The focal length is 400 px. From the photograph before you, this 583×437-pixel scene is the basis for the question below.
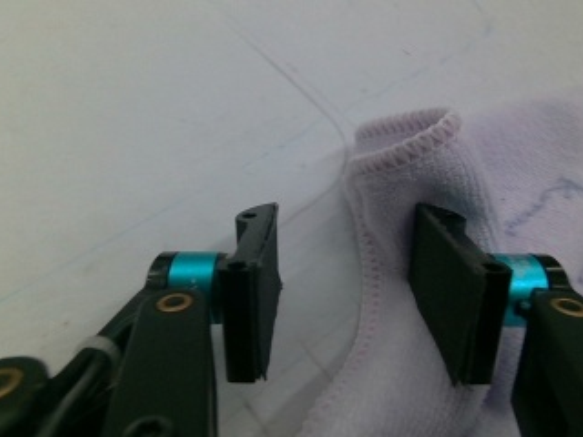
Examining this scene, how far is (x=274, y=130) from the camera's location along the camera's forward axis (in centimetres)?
14.3

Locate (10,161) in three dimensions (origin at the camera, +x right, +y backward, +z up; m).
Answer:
(-0.085, -0.122, 0.017)

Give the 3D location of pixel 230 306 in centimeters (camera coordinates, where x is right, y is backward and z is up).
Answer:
(-1.1, -7.2, -1.6)

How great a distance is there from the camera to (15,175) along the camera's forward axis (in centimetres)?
12.0

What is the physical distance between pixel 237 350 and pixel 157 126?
91 mm

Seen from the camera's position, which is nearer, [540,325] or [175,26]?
[540,325]

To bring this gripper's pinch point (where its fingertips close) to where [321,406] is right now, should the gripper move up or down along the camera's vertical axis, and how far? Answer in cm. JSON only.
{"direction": "down", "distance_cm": 3.6}

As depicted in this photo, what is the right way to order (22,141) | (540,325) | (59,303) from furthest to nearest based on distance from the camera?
(22,141), (59,303), (540,325)

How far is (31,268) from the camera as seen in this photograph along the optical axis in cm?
10.5

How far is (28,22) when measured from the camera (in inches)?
6.19

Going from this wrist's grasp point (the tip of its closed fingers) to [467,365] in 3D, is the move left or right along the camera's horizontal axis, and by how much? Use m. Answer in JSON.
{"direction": "right", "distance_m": 0.018}

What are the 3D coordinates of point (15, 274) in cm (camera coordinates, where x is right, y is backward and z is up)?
(-7.1, -10.4, -1.4)

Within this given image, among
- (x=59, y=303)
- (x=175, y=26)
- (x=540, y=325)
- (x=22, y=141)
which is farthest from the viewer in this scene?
(x=175, y=26)

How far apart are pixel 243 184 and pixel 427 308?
6.8 cm

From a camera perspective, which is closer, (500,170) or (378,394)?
(378,394)

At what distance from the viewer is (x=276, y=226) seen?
92 millimetres

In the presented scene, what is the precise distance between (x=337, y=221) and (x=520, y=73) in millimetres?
133

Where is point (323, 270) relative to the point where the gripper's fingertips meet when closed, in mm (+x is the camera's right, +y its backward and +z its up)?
(-5, -2, -8)

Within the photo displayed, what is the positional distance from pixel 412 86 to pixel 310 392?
13.0cm

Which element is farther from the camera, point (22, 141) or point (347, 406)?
point (22, 141)

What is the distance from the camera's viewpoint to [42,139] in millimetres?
128

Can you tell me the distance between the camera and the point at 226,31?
0.559 ft

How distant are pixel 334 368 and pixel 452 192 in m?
0.05

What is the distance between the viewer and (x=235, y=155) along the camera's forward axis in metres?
0.13

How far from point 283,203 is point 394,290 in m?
0.05

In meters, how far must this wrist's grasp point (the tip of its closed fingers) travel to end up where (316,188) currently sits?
0.03

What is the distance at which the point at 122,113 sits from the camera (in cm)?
13.8
